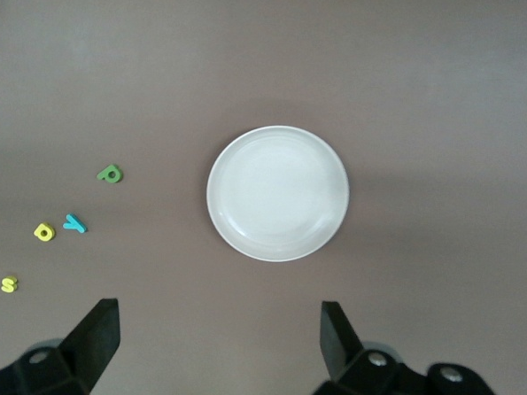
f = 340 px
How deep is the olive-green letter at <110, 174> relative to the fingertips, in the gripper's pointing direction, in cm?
The olive-green letter at <110, 174> is 35.1 cm ahead.

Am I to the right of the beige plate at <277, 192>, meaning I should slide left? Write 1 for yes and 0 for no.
0

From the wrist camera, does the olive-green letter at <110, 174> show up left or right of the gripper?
It's left for the olive-green letter at <110, 174>.

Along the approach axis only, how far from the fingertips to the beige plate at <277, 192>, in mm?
Something like 341 mm.

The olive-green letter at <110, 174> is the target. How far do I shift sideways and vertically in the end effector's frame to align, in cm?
You'd move 18.7 cm left and 3.4 cm up.

